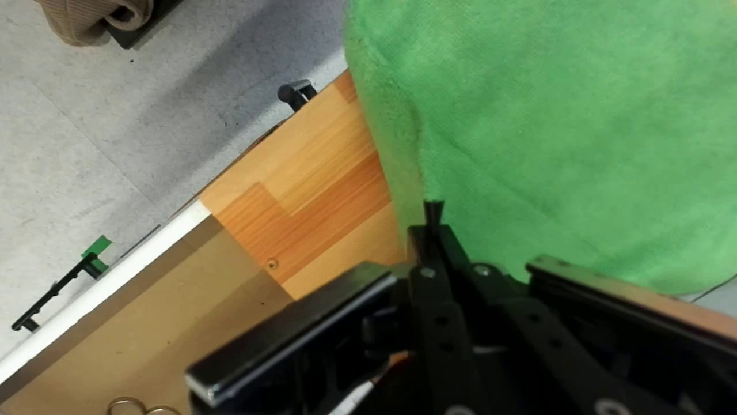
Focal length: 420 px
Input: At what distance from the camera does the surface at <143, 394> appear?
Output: About 421 mm
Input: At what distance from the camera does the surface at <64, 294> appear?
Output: About 814 mm
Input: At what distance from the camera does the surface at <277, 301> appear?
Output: About 393 mm
